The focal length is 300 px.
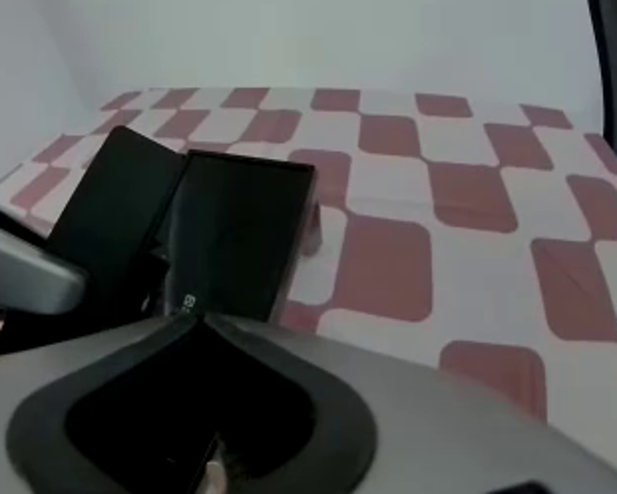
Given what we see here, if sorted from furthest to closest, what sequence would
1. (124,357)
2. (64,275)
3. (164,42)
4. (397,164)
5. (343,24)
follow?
(164,42), (343,24), (397,164), (64,275), (124,357)

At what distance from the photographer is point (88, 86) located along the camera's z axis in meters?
1.058

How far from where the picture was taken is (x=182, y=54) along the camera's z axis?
896mm

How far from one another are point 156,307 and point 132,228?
0.134 ft

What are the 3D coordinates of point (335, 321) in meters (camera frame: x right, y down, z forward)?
(0.018, 0.047, 0.203)

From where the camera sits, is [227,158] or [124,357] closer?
[124,357]

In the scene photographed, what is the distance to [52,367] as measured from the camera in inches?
2.24

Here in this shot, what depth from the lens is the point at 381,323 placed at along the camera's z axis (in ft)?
0.665

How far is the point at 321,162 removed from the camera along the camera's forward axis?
0.304 metres

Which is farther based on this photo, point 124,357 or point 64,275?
point 64,275

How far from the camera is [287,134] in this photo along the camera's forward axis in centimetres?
34.0

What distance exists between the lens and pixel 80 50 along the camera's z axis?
2.955 ft

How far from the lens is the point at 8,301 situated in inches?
3.55

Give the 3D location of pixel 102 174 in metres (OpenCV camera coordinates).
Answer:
(-0.104, -0.034, 0.127)

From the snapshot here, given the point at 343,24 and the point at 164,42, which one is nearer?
the point at 343,24

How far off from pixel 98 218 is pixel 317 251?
0.513 ft

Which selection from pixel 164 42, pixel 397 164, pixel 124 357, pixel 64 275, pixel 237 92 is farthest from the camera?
pixel 164 42

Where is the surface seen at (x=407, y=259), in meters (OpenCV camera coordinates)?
(0.071, 0.010, 0.232)

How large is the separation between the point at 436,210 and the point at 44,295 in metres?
0.277

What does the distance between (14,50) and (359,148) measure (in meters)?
1.516

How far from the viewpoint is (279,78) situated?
0.940 meters

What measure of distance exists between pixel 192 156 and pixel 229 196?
0.036 metres
